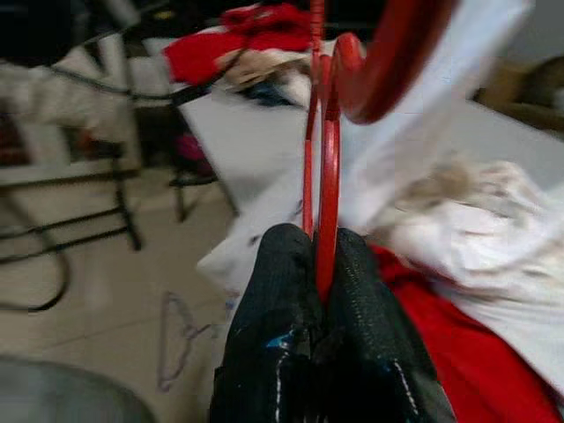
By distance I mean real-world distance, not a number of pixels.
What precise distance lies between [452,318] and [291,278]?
10.59 inches

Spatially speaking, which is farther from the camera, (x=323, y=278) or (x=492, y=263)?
(x=492, y=263)

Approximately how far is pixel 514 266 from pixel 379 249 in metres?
0.109

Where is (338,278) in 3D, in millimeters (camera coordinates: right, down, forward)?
(12, 14, 72)

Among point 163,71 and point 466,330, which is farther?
point 163,71

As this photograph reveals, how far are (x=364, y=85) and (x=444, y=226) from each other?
29.1 centimetres

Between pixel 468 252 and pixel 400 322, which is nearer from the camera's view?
pixel 400 322

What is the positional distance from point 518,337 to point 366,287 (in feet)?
0.839

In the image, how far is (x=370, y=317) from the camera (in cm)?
6.1

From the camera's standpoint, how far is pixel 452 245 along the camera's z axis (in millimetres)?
292

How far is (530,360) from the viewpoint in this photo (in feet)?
0.789

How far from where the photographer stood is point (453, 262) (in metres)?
0.284

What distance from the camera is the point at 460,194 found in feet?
1.235

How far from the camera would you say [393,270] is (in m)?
0.326

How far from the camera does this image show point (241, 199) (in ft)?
1.450

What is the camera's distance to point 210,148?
0.549 meters

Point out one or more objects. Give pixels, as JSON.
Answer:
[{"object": "hanger", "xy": [325, 168]}]

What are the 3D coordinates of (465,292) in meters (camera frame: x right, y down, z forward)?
(0.148, 0.066, 0.284)
